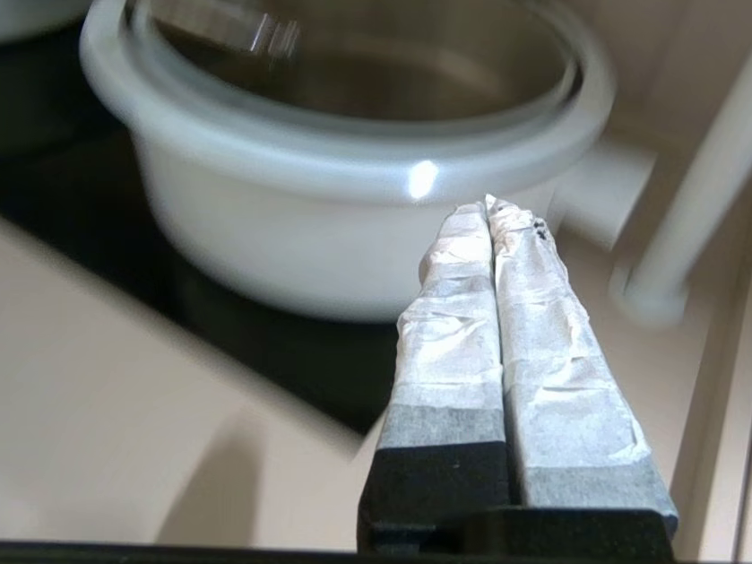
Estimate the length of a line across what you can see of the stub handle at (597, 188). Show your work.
Real size ~ 4.7 cm
Edges: (564, 173), (635, 205)
Size in the image = sqrt((635 - 564)**2 + (205 - 173)**2) = 78 px
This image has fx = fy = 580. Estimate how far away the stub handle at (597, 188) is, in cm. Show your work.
Distance = focal length * real size / size in the image = 580 * 4.7 / 78 = 34.9 cm
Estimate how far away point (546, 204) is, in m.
0.36
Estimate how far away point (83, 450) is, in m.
0.28
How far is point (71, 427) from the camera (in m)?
0.29
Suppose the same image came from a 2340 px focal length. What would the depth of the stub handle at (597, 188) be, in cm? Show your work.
Distance = focal length * real size / size in the image = 2340 * 4.7 / 78 = 141.0 cm
